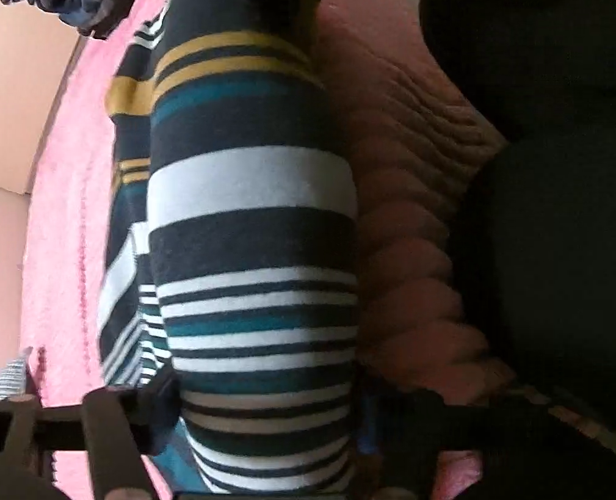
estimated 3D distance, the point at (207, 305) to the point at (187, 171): 3.4 centimeters
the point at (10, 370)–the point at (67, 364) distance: 24.1 centimeters
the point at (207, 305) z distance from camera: 11.2 centimeters
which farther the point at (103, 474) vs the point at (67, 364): The point at (67, 364)
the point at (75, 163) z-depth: 73.0 centimeters
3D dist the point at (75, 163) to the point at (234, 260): 75.1 centimeters
